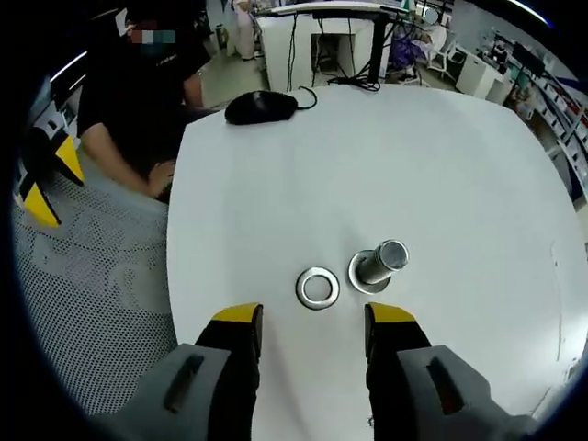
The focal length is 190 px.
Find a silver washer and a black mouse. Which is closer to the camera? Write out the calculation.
Silver washer: at (315, 271), depth ≈ 16.0 cm
Black mouse: at (260, 106), depth ≈ 23.8 cm
Compare the depths: 16.0 < 23.8
Answer: silver washer
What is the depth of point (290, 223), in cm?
18.2
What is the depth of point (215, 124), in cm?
26.9
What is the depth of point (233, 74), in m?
2.162
